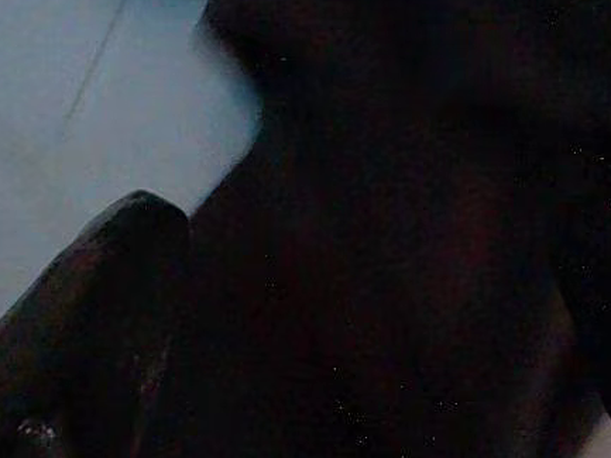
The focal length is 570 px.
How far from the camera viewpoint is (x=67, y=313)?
0.064 metres

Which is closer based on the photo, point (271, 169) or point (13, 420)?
point (13, 420)

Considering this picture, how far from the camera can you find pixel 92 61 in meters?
0.205

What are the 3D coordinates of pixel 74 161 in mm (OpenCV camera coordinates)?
(-78, -23, 194)

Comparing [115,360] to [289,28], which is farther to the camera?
[289,28]

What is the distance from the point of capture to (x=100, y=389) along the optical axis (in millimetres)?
67

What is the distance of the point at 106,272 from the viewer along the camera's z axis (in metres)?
0.071

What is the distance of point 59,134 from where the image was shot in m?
0.198

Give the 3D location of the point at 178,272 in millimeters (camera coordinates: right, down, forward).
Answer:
(-21, 7, 95)

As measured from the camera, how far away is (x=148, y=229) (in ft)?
0.274

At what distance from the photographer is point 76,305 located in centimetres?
6.5

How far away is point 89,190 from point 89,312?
13.3cm

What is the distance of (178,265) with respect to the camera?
95 millimetres

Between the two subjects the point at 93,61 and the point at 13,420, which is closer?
the point at 13,420

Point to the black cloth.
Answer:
[446, 131]

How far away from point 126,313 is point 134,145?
12.9cm
